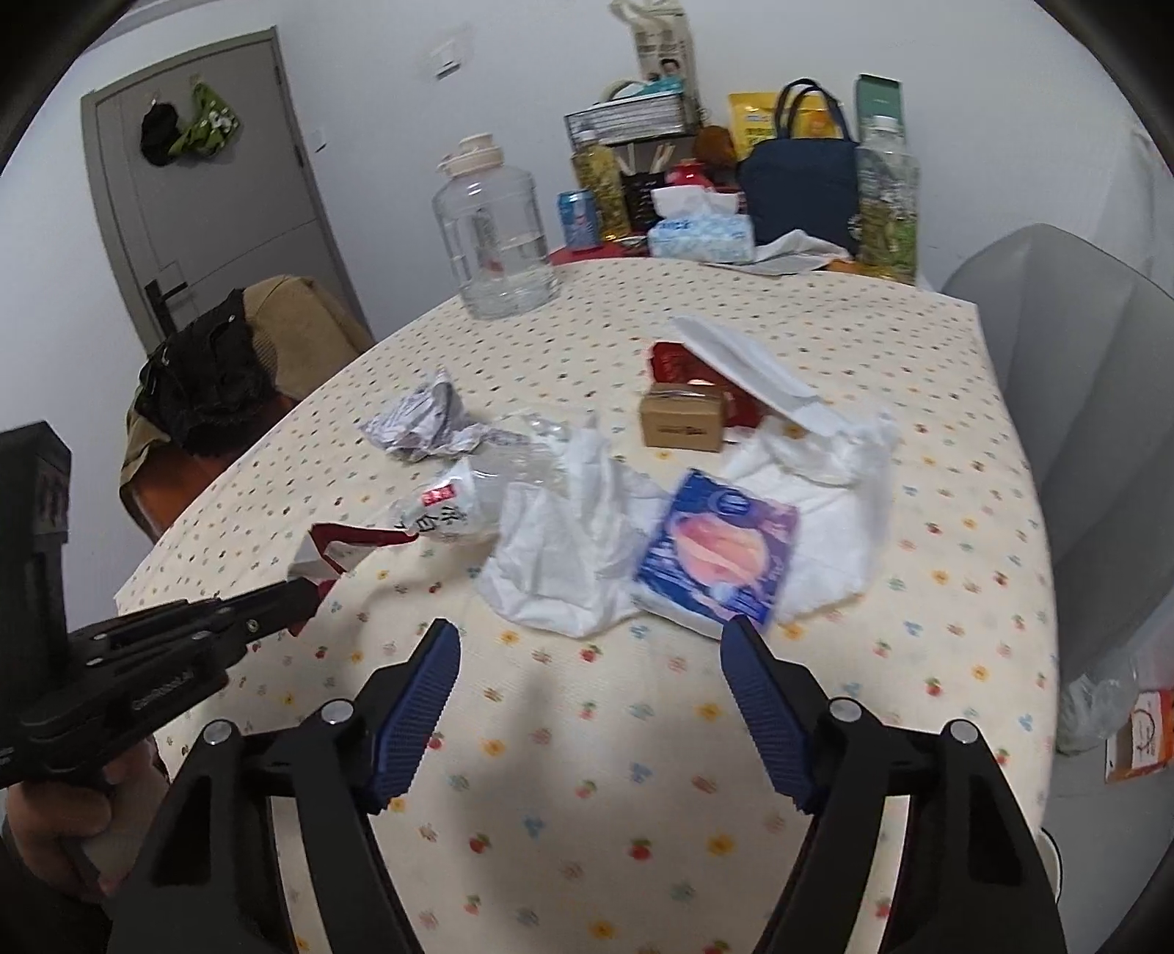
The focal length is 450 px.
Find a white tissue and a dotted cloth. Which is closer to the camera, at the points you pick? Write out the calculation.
White tissue: pixel (560, 564), depth: about 16.7 cm
Dotted cloth: pixel (593, 800), depth: about 13.0 cm
Compare the depths: 13.0 < 16.7
Answer: dotted cloth
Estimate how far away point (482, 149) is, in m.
0.378
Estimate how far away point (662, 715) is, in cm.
14.9
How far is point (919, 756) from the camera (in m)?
0.059
